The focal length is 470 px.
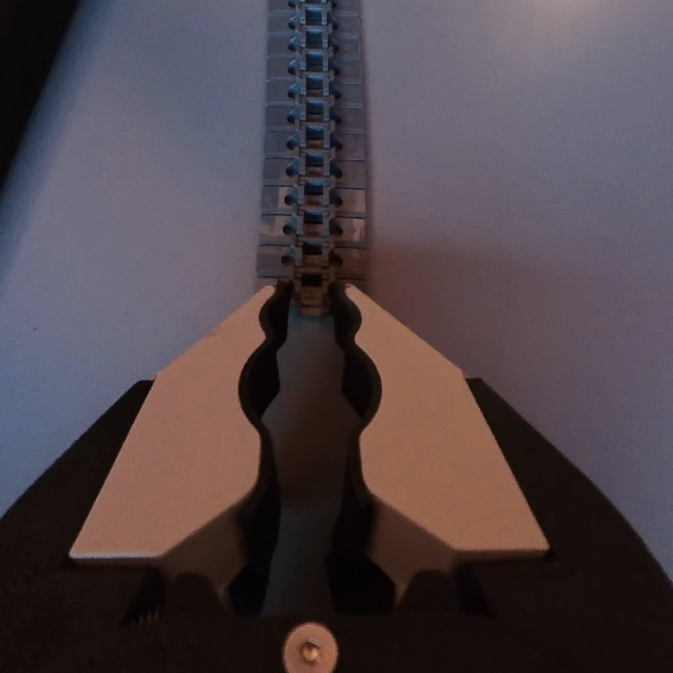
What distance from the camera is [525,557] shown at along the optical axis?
65 mm

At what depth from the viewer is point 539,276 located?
168 mm

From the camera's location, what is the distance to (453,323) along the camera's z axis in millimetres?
160

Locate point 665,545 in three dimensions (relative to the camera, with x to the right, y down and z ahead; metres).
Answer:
(0.097, 0.062, 0.143)

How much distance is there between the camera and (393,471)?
7.6 centimetres

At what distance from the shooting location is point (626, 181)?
182 mm

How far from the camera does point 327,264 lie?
159mm

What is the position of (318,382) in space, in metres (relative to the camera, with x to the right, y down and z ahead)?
(-0.006, 0.015, 0.151)

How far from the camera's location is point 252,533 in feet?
0.235

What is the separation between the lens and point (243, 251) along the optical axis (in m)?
0.163

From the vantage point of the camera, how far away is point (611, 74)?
19.8 centimetres

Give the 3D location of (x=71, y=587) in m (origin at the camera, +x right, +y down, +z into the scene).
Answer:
(-0.034, 0.032, 0.059)

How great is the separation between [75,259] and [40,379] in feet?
0.140
